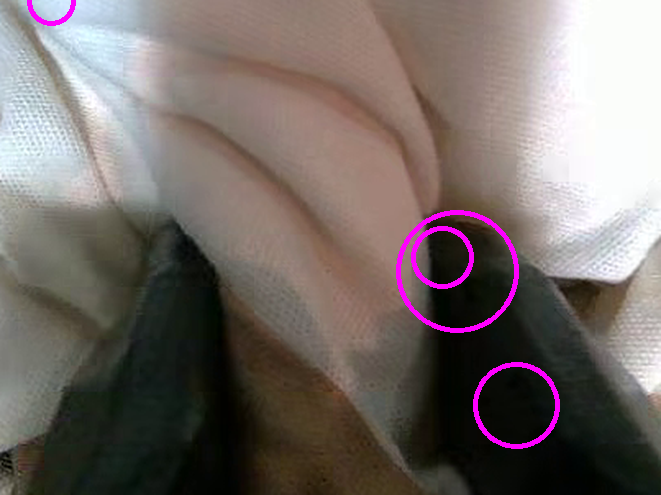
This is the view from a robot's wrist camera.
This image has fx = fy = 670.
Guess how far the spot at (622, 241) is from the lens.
approx. 90 millimeters
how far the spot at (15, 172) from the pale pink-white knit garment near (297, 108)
approx. 40 millimeters
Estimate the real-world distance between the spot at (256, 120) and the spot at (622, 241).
approx. 52 millimeters
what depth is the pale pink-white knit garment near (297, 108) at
approx. 70 millimeters
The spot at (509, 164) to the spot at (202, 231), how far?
approx. 38 millimeters
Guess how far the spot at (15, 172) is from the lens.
approx. 83 millimeters
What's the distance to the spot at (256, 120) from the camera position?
approx. 70 millimeters
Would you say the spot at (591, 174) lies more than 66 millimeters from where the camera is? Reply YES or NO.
YES
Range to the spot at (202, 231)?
approx. 72 millimeters
